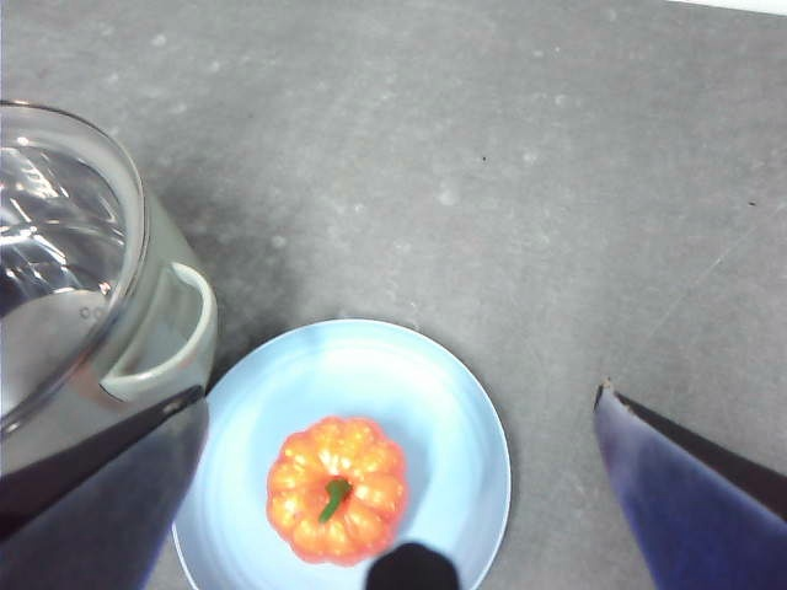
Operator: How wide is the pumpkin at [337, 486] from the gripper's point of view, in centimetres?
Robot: It measures about 7 cm.
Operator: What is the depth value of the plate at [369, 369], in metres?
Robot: Somewhere near 0.39 m.
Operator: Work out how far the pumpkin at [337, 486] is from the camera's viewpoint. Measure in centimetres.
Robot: I'd say 29 cm.
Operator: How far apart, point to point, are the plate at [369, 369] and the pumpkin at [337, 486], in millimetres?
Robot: About 107 mm.
